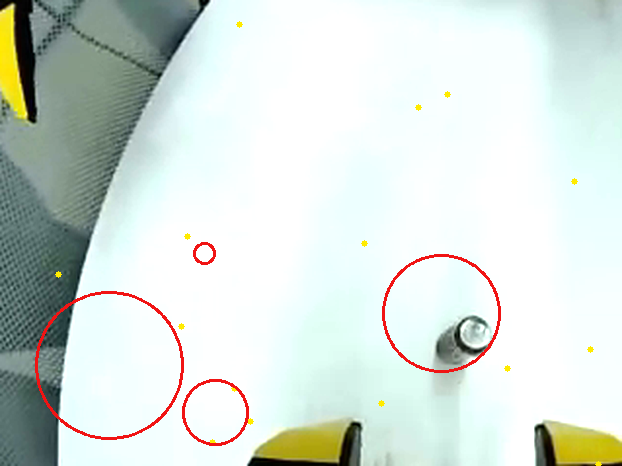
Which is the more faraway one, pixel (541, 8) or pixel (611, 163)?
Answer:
pixel (541, 8)
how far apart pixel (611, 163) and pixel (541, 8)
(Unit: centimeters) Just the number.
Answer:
15.6
